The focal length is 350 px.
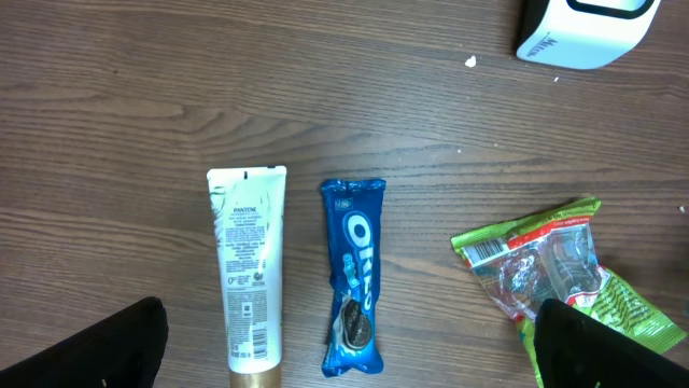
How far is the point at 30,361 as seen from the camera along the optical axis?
0.062 meters

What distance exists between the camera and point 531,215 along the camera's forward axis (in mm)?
359

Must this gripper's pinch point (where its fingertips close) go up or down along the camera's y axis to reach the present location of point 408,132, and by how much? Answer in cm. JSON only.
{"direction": "up", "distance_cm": 9.7}

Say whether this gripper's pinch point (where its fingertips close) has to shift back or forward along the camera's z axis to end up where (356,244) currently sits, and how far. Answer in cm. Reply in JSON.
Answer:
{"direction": "forward", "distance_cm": 22.5}

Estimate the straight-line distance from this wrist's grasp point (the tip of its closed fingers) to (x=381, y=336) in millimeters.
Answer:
292

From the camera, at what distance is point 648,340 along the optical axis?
0.320 m

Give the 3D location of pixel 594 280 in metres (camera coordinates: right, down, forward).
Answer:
(0.239, 0.082, 0.334)

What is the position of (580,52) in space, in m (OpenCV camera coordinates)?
(0.211, -0.129, 0.312)

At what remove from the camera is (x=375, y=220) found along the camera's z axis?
0.327m

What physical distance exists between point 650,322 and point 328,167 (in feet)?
1.092

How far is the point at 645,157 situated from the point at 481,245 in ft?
0.637

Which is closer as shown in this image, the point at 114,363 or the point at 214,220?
the point at 114,363

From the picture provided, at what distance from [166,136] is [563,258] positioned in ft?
1.348

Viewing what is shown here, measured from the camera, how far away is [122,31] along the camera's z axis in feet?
1.114

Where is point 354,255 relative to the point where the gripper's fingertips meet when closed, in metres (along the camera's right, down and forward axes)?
(0.008, 0.021, 0.225)

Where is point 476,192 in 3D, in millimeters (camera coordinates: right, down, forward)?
(132, -3, 356)

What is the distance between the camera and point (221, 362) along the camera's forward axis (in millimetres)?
360

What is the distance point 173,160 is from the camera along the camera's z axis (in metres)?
0.347

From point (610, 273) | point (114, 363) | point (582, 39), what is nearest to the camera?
point (114, 363)

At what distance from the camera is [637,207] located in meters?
0.361

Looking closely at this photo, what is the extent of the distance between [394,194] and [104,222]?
293mm

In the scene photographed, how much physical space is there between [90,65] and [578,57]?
467 mm

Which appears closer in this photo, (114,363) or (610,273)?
(114,363)

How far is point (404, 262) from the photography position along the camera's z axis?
14.11 inches

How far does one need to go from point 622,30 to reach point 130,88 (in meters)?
0.448

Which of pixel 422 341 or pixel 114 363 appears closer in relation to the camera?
pixel 114 363

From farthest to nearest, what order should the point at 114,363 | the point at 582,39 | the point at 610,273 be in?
the point at 610,273, the point at 582,39, the point at 114,363
